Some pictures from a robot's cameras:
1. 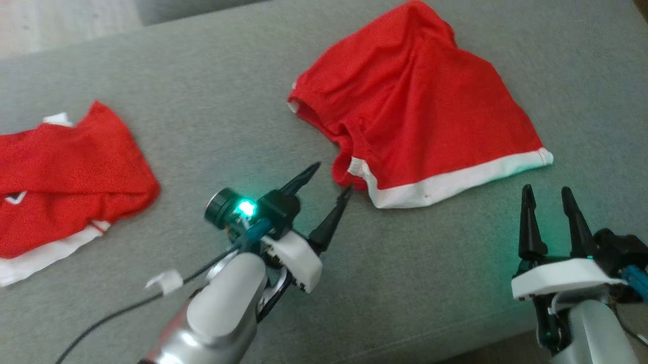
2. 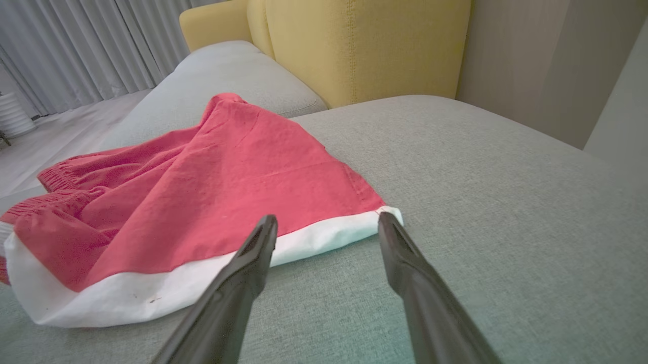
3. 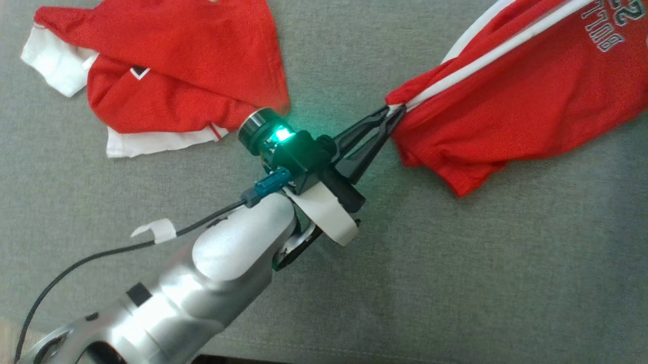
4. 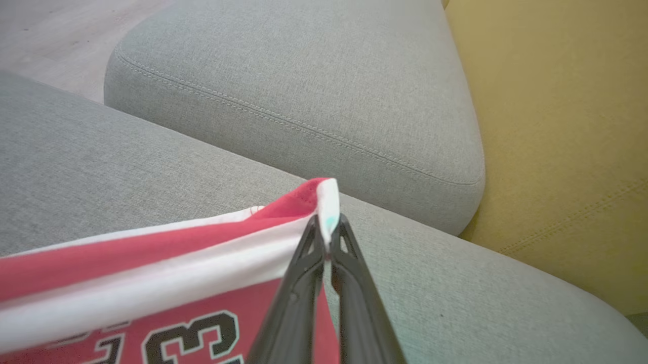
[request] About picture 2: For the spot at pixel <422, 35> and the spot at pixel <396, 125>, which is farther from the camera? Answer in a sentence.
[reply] Of the two, the spot at pixel <422, 35> and the spot at pixel <396, 125>, the farther is the spot at pixel <422, 35>.
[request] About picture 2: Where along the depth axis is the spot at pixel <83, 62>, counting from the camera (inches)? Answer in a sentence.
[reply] The distance from the camera to the spot at pixel <83, 62> is 104.8 inches.
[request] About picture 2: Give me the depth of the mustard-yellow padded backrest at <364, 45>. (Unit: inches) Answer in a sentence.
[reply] The picture puts the mustard-yellow padded backrest at <364, 45> at a depth of 19.7 inches.
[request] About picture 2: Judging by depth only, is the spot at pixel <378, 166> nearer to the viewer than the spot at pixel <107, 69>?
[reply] Yes.
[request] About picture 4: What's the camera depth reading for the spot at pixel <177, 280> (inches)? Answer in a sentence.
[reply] The camera is separated from the spot at pixel <177, 280> by 5.2 inches.
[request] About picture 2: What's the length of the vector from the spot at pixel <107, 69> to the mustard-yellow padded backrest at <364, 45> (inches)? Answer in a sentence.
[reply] The mustard-yellow padded backrest at <364, 45> lies at a distance from the spot at pixel <107, 69> of about 143.6 inches.
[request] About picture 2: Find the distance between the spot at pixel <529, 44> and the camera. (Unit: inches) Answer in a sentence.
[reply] The camera's distance to the spot at pixel <529, 44> comes out to 18.0 inches.
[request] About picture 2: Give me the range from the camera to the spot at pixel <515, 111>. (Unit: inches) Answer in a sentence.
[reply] The camera sees the spot at pixel <515, 111> at a depth of 20.8 inches.
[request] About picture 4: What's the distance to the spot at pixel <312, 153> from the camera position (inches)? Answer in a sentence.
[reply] Measured from the camera, the spot at pixel <312, 153> is 12.2 inches away.
